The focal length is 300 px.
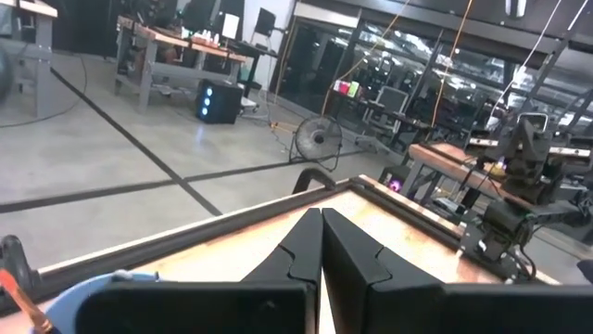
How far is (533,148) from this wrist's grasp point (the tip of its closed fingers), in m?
0.53

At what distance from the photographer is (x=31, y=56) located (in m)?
2.22

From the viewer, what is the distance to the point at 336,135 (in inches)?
139.08

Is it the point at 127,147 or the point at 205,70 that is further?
the point at 205,70

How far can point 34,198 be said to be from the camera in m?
1.59

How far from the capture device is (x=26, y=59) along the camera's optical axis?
227.6 cm

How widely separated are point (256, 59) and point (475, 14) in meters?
2.94

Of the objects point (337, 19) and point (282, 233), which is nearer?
point (282, 233)

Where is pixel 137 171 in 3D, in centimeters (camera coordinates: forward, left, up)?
(215.7, 116.1, -0.9)

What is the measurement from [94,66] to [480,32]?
5183mm

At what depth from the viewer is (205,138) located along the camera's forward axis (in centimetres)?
314.3

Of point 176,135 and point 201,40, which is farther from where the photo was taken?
point 201,40

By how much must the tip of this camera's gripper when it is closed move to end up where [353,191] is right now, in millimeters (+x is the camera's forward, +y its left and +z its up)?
(725, -143, -41)

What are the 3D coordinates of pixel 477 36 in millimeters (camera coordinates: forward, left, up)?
(3904, -2357, 1750)

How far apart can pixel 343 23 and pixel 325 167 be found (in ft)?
8.44

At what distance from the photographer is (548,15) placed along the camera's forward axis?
3.52 metres

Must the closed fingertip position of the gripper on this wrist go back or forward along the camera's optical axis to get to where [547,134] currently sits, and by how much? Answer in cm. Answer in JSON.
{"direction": "forward", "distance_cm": 38.6}

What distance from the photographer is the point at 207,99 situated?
3453 mm

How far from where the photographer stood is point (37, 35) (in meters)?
2.17

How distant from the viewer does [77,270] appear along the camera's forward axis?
314 mm

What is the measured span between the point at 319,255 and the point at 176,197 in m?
2.14

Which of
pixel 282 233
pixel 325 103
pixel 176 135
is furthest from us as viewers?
pixel 325 103

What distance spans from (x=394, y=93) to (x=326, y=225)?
4456mm

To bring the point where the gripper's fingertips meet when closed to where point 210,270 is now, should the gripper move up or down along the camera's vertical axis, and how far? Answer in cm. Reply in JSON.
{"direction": "down", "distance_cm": 11.4}

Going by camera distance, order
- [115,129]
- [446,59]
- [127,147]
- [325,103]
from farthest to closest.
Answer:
[325,103], [446,59], [115,129], [127,147]

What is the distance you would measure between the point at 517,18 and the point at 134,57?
4.44 metres

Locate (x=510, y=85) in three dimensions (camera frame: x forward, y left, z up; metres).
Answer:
(3.751, -2.675, 1.062)
